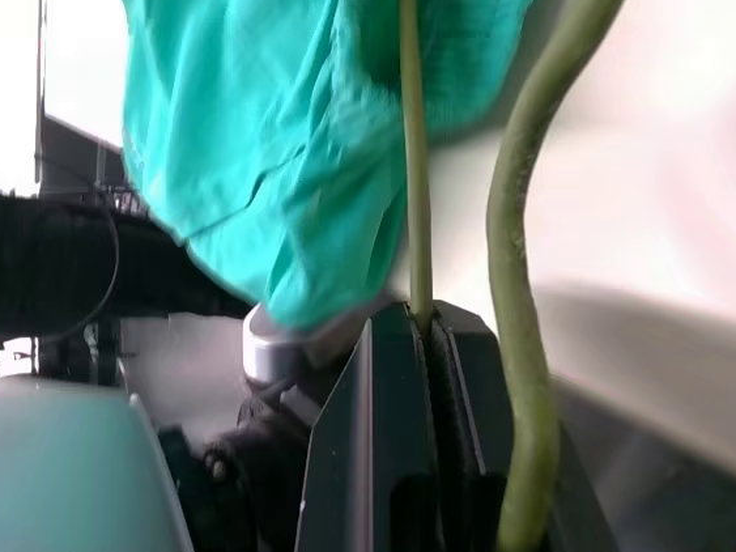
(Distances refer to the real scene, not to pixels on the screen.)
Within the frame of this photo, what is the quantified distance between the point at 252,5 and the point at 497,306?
13.4 cm

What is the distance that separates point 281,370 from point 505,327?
34.4 cm

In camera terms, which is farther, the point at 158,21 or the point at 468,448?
the point at 158,21

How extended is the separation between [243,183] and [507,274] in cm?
13.5

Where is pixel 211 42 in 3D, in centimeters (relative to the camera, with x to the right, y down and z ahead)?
(-5.6, -8.4, 18.2)

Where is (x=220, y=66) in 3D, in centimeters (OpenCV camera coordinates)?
(-5.2, -7.4, 17.8)

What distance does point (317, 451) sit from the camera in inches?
2.51

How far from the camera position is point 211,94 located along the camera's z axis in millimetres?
189

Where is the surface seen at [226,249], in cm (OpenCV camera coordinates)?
(-5.1, -1.0, 18.7)

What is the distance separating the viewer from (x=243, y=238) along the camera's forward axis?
175mm

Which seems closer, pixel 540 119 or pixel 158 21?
pixel 540 119

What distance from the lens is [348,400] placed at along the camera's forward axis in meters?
0.067

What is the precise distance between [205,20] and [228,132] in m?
0.043

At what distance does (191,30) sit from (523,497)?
194mm

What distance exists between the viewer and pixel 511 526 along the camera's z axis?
55mm

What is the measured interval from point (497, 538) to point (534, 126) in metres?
0.046

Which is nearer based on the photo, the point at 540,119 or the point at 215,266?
the point at 540,119

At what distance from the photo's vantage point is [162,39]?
202mm

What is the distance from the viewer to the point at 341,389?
2.79 inches

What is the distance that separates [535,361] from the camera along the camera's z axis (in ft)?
0.179

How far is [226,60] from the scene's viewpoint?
172 millimetres
